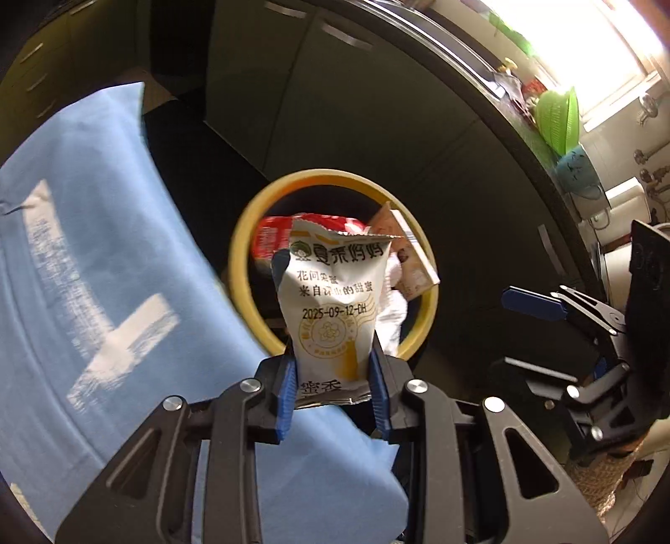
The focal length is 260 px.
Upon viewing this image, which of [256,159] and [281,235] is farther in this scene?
[256,159]

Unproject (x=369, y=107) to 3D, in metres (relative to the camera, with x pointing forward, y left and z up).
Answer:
(0.447, -0.077, 0.346)

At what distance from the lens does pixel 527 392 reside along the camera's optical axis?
0.09m

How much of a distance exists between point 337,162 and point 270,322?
0.51m

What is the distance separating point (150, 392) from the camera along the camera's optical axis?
0.12m

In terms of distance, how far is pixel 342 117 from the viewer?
1.657ft

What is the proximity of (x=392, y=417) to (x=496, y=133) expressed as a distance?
1.518 feet

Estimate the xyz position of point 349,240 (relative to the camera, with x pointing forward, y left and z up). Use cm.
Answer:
(10.5, -0.7, 1.4)

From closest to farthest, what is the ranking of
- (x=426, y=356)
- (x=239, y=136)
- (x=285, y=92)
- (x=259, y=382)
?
(x=259, y=382) < (x=285, y=92) < (x=239, y=136) < (x=426, y=356)

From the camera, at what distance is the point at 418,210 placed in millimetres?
574

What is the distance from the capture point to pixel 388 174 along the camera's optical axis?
0.55 meters

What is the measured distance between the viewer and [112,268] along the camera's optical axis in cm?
13.2

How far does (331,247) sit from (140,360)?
0.14m

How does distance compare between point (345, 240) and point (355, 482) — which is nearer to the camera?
point (345, 240)

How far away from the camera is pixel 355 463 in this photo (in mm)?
160

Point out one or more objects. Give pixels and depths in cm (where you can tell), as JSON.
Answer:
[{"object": "green colander", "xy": [559, 119]}, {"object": "yellow-rimmed trash bin", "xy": [245, 268], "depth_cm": 21.8}, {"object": "white snack wrapper", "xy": [335, 301], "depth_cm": 9.6}, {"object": "blue bowl", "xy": [580, 168]}]

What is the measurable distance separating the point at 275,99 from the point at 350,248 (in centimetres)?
67.8

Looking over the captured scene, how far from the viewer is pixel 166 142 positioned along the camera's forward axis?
818mm
